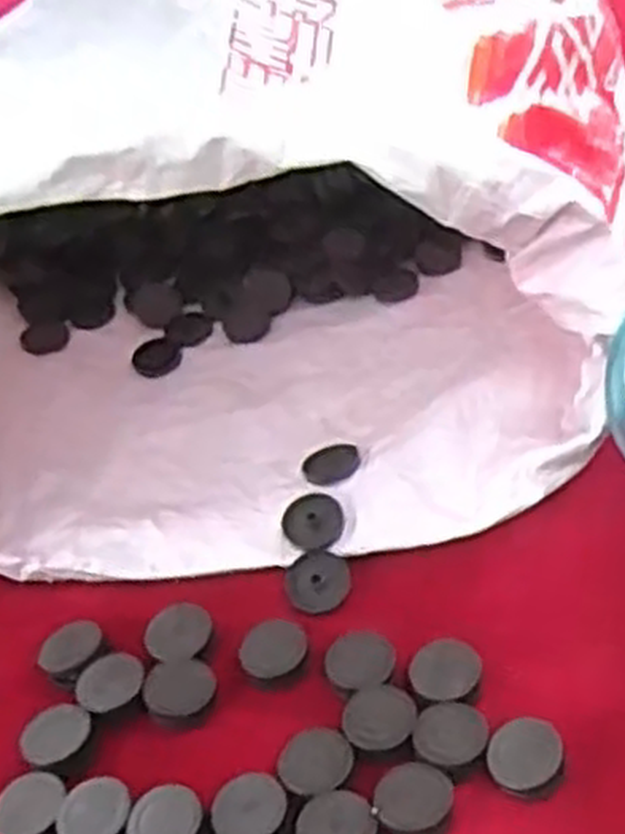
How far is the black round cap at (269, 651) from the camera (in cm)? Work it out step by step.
Endpoints: (237, 652), (308, 651)
Physical size ≈ 3.5 cm
Apparent size = sqrt((308 - 237)^2 + (652 - 651)^2) = 71 px
Focal length ≈ 1020 px
Distance from the camera = focal length * physical size / apparent size = 1020 * 3.5 / 71 = 50.3 cm
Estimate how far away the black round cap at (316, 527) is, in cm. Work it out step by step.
Endpoints: (280, 524), (344, 524)
Physical size ≈ 3.4 cm
Apparent size = 344 - 280 = 64 px
Distance from the camera = focal length * physical size / apparent size = 1020 * 3.4 / 64 = 54.2 cm
